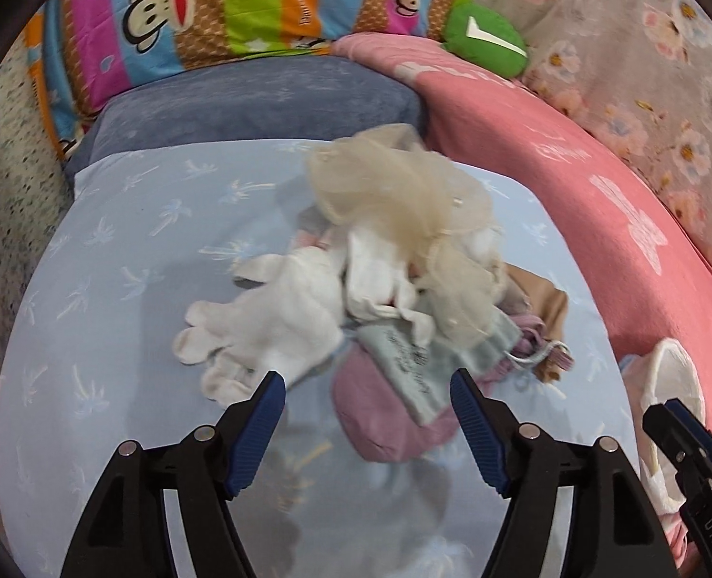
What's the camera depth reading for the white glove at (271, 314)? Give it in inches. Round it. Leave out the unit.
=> 6
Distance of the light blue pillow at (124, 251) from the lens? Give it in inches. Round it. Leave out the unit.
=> 8
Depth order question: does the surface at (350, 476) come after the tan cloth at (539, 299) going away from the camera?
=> No
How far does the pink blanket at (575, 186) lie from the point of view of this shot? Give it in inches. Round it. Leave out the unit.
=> 14
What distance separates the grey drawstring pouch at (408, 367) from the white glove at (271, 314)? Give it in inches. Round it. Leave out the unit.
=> 4
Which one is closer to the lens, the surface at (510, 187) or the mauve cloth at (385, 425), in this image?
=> mauve cloth at (385, 425)
